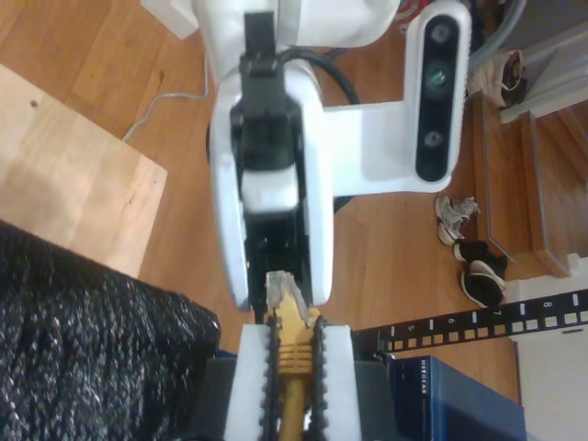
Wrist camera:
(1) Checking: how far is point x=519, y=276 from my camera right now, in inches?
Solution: Point x=519, y=276 is at a depth of 130.3 in.
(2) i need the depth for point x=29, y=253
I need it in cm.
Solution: Looking through the camera, point x=29, y=253 is about 48.9 cm away.
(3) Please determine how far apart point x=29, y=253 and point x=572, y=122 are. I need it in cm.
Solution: The segment joining point x=29, y=253 and point x=572, y=122 has a length of 373.6 cm.
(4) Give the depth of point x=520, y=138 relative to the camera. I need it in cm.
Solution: Seen from the camera, point x=520, y=138 lies at a depth of 348.4 cm.
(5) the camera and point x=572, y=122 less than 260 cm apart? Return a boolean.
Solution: false
